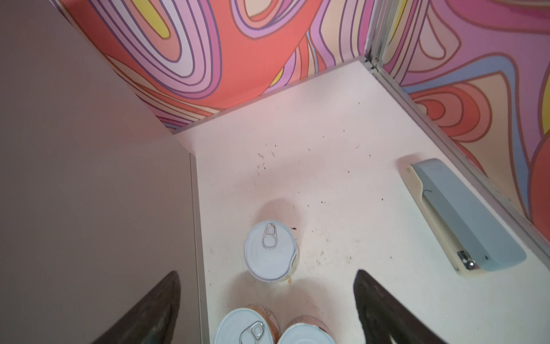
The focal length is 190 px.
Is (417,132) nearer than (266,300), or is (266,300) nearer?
(266,300)

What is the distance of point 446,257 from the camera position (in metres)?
0.27

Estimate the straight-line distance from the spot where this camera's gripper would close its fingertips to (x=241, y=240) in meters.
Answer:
0.26

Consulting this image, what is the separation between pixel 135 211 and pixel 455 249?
414mm

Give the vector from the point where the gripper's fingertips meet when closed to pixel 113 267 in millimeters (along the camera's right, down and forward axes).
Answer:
(-140, 34, 86)

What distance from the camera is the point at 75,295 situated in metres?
0.14

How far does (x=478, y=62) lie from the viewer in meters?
0.30

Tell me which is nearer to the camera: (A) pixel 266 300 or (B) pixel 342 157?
(A) pixel 266 300

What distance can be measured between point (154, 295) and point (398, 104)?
1.600 feet

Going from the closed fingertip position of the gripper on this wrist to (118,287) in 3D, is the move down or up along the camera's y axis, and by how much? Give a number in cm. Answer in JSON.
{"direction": "down", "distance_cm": 5.1}

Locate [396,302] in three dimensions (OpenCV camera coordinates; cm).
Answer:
(4.9, 4.5, 7.1)

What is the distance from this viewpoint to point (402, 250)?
282 millimetres

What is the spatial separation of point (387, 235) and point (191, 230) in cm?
32.1

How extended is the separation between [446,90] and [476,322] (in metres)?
0.35

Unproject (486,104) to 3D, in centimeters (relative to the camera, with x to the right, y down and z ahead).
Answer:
(35.6, -10.0, 30.9)

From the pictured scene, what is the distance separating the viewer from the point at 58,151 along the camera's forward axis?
0.16 m

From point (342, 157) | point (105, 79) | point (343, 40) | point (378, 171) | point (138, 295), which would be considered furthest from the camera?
point (343, 40)

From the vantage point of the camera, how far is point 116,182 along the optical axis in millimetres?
214

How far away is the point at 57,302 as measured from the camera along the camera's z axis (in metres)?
0.13

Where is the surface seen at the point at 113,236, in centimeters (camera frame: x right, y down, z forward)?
(-14.8, 6.1, 19.0)

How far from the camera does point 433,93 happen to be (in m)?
0.39

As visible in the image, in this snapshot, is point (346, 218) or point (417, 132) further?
point (417, 132)

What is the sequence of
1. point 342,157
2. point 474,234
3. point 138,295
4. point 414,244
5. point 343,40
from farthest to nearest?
point 343,40
point 342,157
point 414,244
point 474,234
point 138,295

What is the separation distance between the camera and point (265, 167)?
39.9 cm

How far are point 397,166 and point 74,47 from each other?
1.572 ft

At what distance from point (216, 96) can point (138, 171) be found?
1.011ft

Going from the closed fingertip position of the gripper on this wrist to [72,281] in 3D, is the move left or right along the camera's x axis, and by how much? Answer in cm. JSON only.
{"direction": "left", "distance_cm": 14.4}
